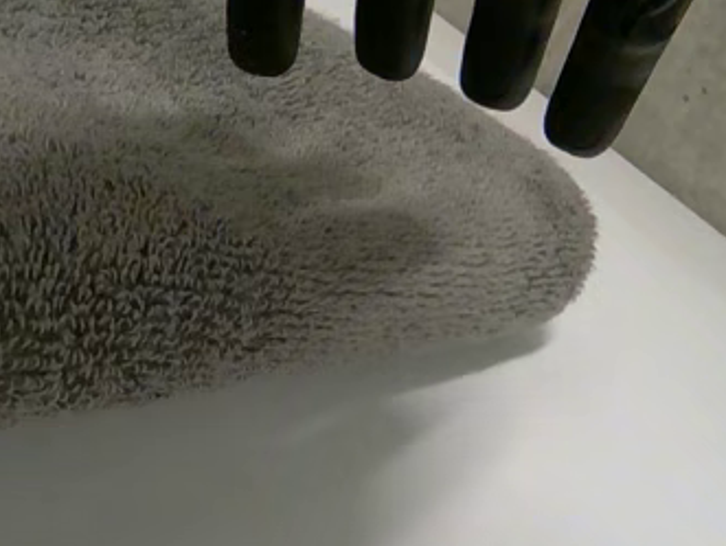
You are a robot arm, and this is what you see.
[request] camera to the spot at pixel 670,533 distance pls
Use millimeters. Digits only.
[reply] 357
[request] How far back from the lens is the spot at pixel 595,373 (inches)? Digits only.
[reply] 16.3
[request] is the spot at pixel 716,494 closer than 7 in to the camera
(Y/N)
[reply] N.
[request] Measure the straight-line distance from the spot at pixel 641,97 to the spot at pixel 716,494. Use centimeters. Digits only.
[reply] 34.9
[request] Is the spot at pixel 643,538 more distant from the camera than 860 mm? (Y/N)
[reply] N.
